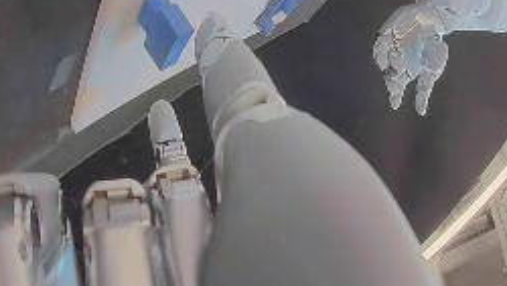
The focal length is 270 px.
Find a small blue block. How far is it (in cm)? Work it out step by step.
Position in the image: (167, 29)
Edge pixels: (145, 45), (179, 10)
Size in pixels = sqrt((179 - 145)**2 + (45 - 10)**2) = 49 px
Actual size ~ 2.1 cm
Depth = focal length * actual size / size in pixels = 270 * 2.1 / 49 = 11.6 cm
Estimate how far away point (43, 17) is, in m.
0.078
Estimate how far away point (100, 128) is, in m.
0.206
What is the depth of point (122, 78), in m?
0.162
